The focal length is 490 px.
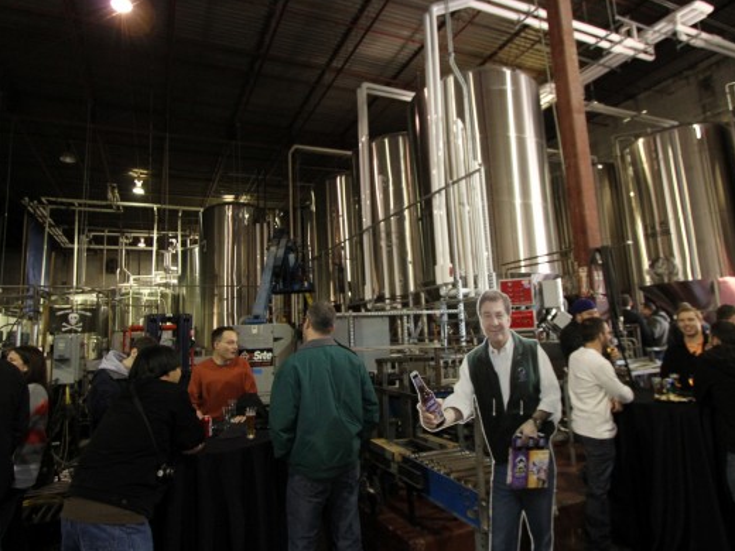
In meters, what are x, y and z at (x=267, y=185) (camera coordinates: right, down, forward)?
(-3.33, -2.98, 16.21)

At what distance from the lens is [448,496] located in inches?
114

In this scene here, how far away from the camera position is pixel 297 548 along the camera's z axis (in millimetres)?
2750

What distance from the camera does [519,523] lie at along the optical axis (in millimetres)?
2620

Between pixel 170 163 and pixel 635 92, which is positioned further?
pixel 170 163

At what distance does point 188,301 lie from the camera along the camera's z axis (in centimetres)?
1182

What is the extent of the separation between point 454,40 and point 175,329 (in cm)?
760

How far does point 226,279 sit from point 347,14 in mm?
5930

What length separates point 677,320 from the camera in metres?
4.07

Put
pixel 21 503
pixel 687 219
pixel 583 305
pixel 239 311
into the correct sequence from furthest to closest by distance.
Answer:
1. pixel 239 311
2. pixel 687 219
3. pixel 583 305
4. pixel 21 503

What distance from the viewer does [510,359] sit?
2569 millimetres

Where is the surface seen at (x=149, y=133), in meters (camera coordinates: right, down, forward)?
(-5.35, -3.47, 11.84)

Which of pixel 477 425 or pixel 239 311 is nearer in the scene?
pixel 477 425

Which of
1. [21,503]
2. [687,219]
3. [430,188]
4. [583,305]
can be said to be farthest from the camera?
[687,219]

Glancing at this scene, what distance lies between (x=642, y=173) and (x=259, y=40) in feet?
24.5

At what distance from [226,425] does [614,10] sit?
9046 mm

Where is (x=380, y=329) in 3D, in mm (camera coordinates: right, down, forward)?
(148, 629, 5713)

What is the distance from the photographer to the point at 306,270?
8.86m

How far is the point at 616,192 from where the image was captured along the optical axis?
10.3m

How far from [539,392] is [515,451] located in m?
0.32

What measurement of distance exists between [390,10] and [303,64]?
2.23 meters

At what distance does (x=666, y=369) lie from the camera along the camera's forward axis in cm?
403

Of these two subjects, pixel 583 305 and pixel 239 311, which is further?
pixel 239 311
